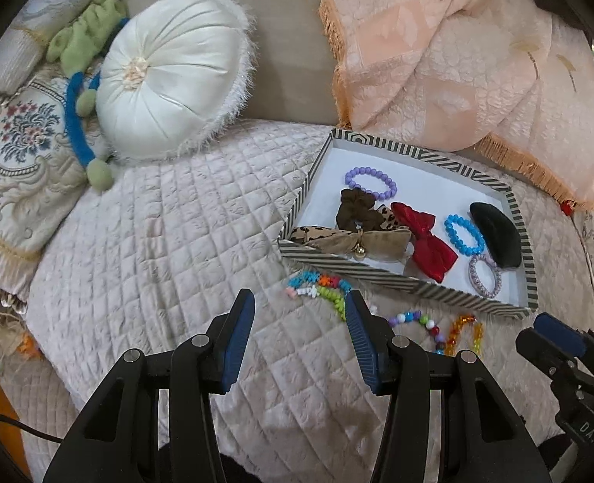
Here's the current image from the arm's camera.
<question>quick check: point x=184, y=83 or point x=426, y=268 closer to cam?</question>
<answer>Point x=426, y=268</answer>
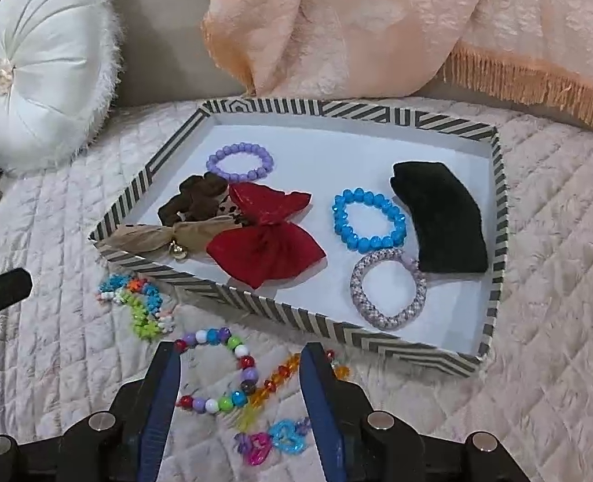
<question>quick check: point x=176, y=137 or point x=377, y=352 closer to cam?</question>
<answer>Point x=377, y=352</answer>
